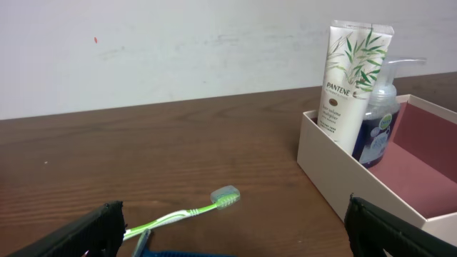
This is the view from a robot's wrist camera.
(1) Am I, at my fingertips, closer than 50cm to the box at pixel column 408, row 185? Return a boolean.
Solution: true
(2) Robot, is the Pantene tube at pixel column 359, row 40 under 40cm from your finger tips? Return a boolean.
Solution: true
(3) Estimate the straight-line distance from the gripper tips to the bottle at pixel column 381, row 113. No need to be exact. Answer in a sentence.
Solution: Right now, the bottle at pixel column 381, row 113 is 29cm from the gripper tips.
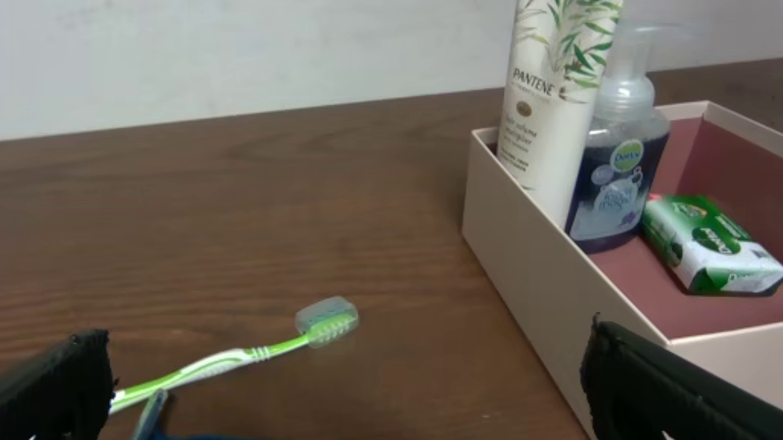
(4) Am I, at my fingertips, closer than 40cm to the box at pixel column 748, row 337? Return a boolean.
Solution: true
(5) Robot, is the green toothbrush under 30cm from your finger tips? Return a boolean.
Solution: true
